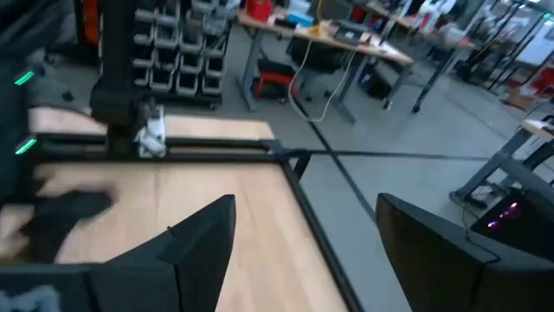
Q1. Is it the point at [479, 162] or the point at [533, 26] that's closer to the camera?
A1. point at [479, 162]

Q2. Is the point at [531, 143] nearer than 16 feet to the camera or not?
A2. yep

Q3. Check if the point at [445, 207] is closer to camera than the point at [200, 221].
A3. nope

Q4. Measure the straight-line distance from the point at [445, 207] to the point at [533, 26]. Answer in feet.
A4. 14.9

